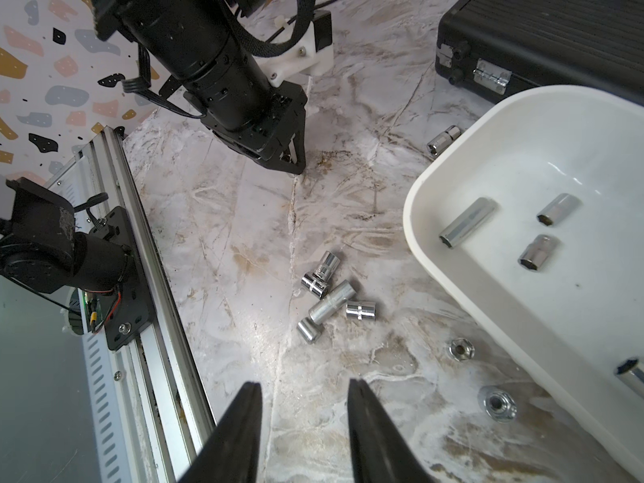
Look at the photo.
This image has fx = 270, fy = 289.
Depth to the storage box at 416,217, please.
About 0.222 m
Estimate the true distance between point 409,31 and point 342,245.
About 0.276 m
how far away is point 477,262 from the camera in this shot
About 0.242 m
Tell me the distance from the viewpoint to point 342,245.
About 0.286 m
Which of point 599,437 and point 25,95 is at the greater distance from the camera?
Point 25,95
How much farther from the viewer is point 13,95 than point 409,31?
About 0.057 m
